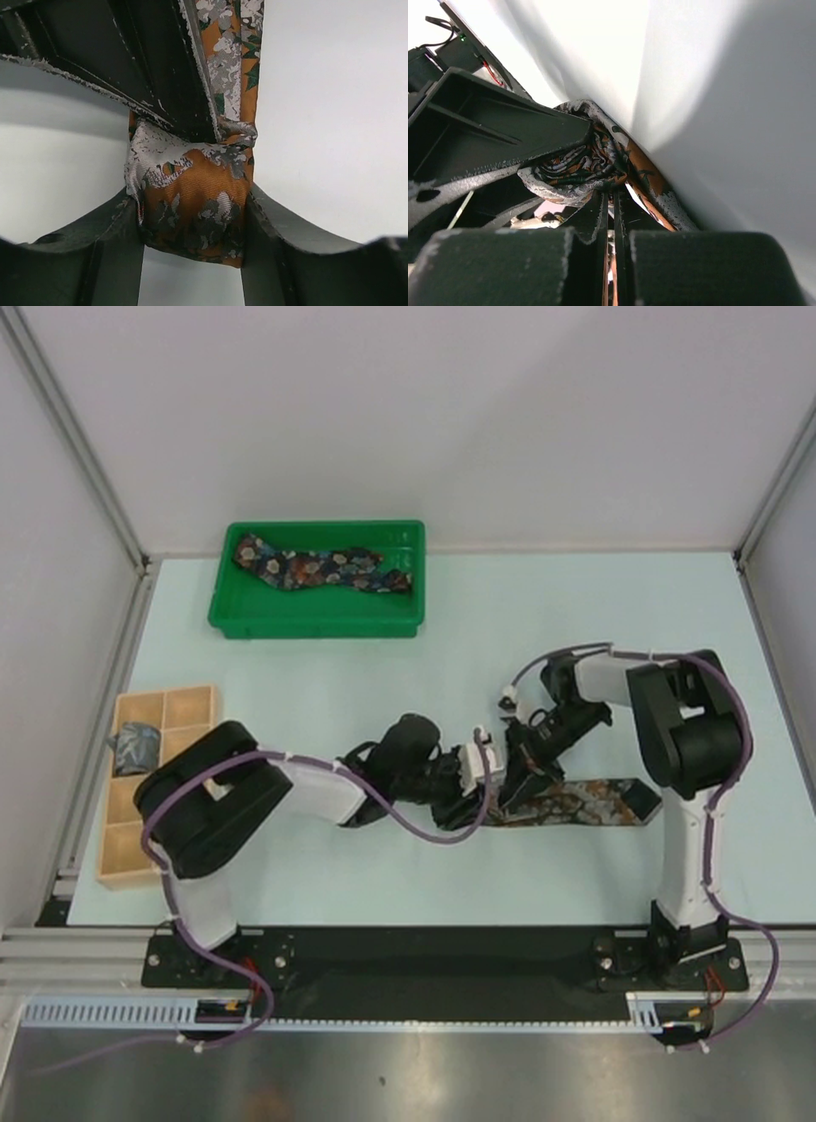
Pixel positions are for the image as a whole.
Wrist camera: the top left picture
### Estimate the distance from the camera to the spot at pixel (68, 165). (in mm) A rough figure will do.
151

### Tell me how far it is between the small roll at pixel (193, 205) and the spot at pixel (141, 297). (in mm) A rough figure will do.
63

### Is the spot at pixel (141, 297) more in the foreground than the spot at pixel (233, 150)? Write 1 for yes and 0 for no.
0

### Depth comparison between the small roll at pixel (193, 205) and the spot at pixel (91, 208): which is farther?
spot at pixel (91, 208)

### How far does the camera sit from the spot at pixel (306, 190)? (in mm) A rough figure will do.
161

